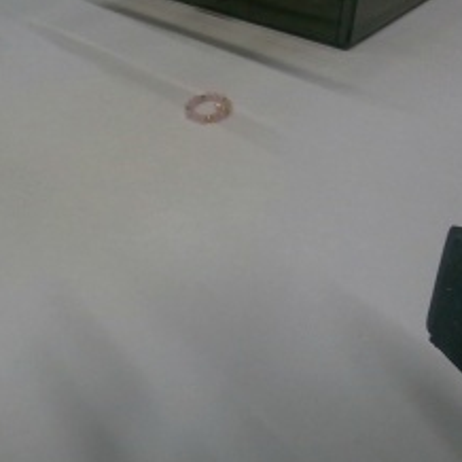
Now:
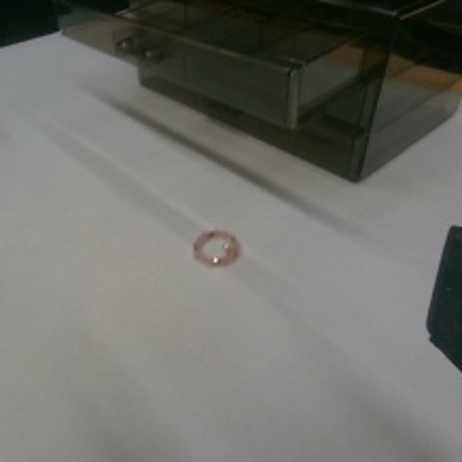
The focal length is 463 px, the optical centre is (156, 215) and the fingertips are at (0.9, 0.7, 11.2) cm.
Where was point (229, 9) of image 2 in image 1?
out of view
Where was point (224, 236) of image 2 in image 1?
[215, 98]
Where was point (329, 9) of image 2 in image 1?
out of view
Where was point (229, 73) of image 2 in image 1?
out of view
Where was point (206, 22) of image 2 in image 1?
out of view
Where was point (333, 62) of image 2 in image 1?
out of view
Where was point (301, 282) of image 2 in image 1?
[293, 130]
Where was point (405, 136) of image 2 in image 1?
[396, 5]
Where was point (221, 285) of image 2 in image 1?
[214, 138]
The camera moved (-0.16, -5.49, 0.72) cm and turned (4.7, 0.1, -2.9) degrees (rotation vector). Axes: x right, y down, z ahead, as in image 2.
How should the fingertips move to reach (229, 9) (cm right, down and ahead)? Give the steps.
Same point in image 1: out of view, so can't triangulate
Depth ~ 31.3 cm
Right of the camera ~ 5.0 cm
Down from the camera ~ -14.1 cm
Offset = (right, down, depth) - fingertips = (5.0, -14.1, 31.3) - (0.9, 0.7, 11.2) = (4.1, -14.8, 20.1) cm
Would closing now pinch that exact spot? no
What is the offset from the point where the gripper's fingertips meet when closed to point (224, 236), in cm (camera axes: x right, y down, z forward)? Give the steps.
Same point in image 1: (215, 98)
Lens distortion: small
Corrected for the turn = (215, 98) rotated by (-4.7, -0.1, 2.9) degrees = (218, 141)
Shift in y = 141 - 236 = -95 px
Pixels from centre = 141 - 215 = -74 px
Depth = (focal length * move down - pixels from centre * move ahead) / shift = (463 * (-5.49) - (-74) * 0.72) / (-95) = (-2541.87 - (-53.28)) / (-95) = -2488.59 / (-95) = 26.2 cm
Right of the camera = (x - centre x) * depth / focal length = (224 - 156) * 26.2 / 463 = 3.8 cm
Down from the camera = (y - centre y) * depth / focal length = (236 - 215) * 26.2 / 463 = 1.2 cm
Offset = (right, down, depth) - fingertips = (3.8, 1.2, 26.2) - (0.9, 0.7, 11.2) = (2.9, 0.5, 15.0) cm
Would closing now pinch that exact spot? no
